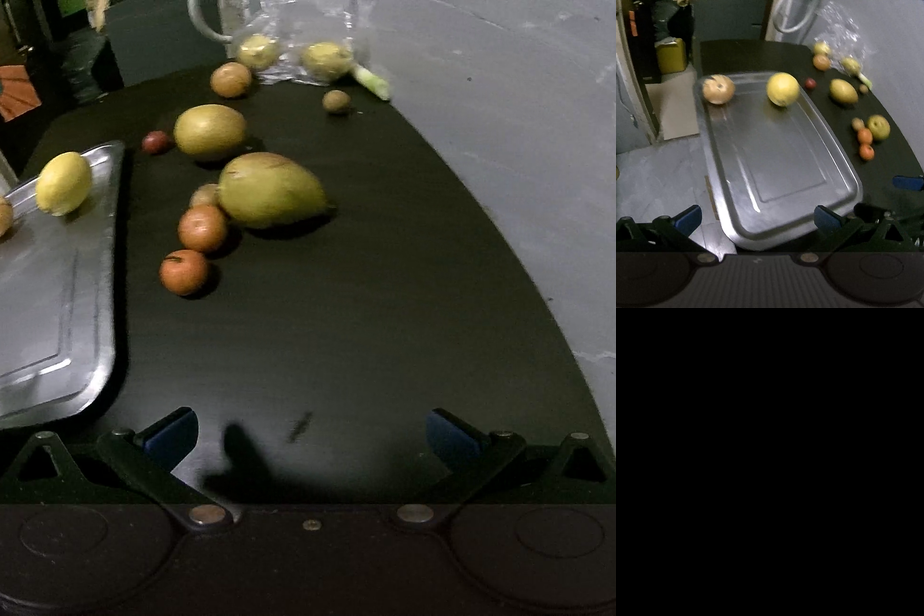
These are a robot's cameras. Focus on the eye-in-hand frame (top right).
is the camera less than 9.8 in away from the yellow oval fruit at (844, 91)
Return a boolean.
false

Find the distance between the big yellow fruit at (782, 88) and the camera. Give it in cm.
26.9 cm

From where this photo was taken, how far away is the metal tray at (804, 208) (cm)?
21.4 cm

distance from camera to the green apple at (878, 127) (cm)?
28.6 cm

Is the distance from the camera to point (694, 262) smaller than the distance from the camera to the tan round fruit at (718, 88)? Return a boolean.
true

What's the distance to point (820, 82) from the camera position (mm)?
397 mm

